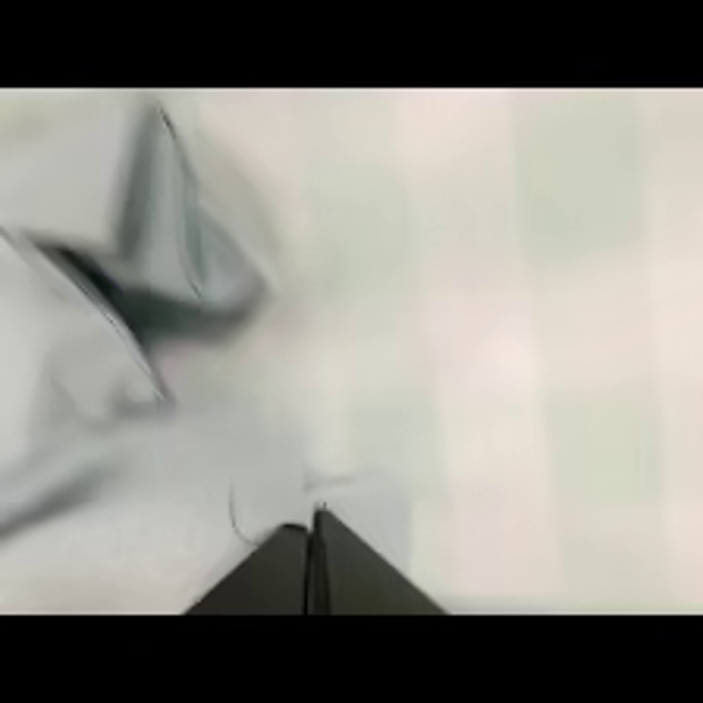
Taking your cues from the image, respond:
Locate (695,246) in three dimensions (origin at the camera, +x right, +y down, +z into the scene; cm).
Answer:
(13.4, -4.9, 24.8)

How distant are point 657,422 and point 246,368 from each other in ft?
0.556

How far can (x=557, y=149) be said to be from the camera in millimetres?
255

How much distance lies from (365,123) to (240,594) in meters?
0.200

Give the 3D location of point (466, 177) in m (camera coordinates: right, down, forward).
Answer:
(0.060, -0.079, 0.268)

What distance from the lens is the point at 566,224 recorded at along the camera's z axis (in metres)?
0.261

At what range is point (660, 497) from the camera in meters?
0.268

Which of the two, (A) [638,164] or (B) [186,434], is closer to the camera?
(A) [638,164]

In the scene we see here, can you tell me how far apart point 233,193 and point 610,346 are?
0.164m

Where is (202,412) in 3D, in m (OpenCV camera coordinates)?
(-0.048, 0.010, 0.339)

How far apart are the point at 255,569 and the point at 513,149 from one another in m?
0.186

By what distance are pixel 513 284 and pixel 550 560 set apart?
0.114 metres

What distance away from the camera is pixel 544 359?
27.6 cm

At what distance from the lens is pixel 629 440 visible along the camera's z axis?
26.9 cm

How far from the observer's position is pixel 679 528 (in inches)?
10.58

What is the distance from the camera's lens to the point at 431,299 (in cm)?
28.7

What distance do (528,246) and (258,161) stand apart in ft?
0.374

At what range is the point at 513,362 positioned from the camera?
0.281 metres

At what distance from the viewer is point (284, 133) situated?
0.291 m
